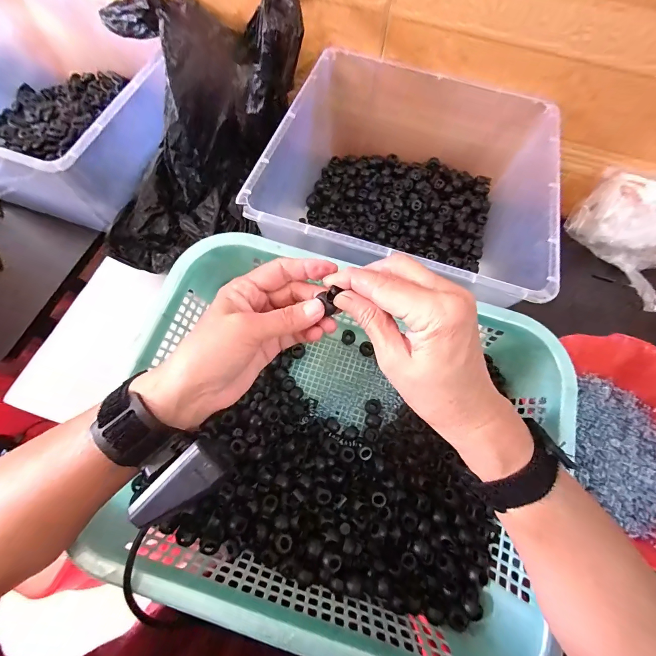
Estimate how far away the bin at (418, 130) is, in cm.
39.7
